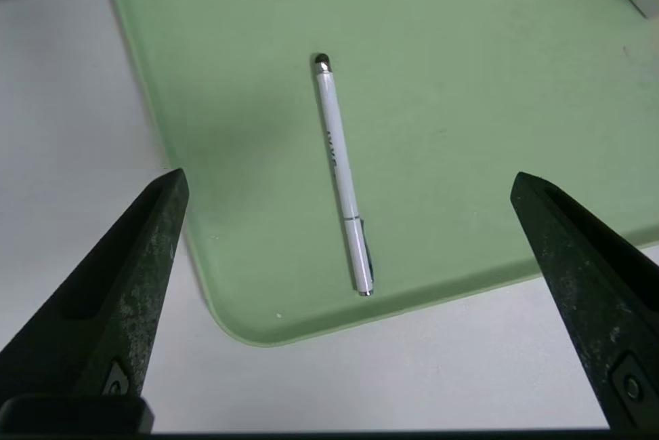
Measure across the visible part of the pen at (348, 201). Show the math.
Real size: about 13.9 cm
Endpoints: (320, 53), (367, 295)
Size in the image = sqrt((367 - 320)^2 + (295 - 53)^2) = 247 px
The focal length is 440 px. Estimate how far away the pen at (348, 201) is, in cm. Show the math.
Depth = focal length * real size / size in the image = 440 * 13.9 / 247 = 24.8 cm
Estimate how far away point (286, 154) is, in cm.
25.0
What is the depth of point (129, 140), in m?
0.25
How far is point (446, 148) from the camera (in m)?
0.25
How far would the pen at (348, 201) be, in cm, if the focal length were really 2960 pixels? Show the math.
Depth = focal length * real size / size in the image = 2960 * 13.9 / 247 = 166.6 cm
